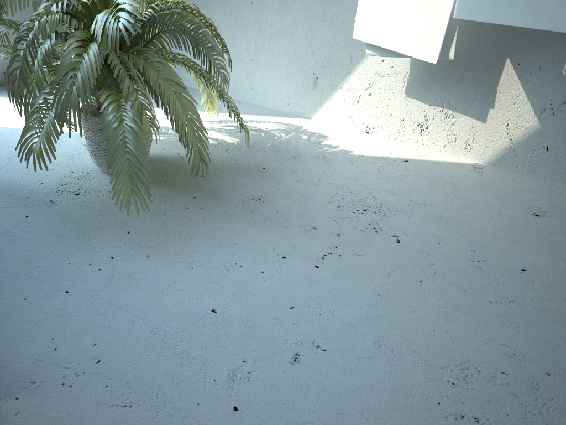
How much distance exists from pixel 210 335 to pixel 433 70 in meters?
1.61

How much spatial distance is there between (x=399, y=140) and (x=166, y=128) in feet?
4.00

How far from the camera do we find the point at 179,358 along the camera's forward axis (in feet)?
4.25

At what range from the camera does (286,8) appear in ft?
8.37

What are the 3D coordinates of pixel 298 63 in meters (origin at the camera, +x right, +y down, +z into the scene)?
(0.09, -0.80, 2.65)

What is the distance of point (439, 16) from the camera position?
6.41 ft

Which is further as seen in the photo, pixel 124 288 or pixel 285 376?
pixel 124 288

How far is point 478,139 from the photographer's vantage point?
229 cm

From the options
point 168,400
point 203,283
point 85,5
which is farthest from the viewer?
point 85,5

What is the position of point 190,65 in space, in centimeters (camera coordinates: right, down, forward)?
(-36, -57, 191)

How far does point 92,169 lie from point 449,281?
157 centimetres

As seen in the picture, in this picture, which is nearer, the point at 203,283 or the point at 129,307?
the point at 129,307

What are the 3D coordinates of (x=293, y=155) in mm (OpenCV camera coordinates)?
(52, -275, 2360)

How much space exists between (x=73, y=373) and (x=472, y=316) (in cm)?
112

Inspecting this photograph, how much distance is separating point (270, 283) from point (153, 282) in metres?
0.37

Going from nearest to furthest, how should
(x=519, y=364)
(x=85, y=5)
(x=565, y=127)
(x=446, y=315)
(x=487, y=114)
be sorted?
(x=519, y=364), (x=446, y=315), (x=85, y=5), (x=565, y=127), (x=487, y=114)

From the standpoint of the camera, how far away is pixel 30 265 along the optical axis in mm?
1608

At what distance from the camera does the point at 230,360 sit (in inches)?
50.9

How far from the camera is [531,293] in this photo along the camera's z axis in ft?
5.07

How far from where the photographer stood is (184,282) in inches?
61.2

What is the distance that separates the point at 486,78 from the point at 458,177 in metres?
0.45

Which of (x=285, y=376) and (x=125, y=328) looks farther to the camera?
(x=125, y=328)

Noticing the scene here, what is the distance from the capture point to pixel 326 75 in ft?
8.49
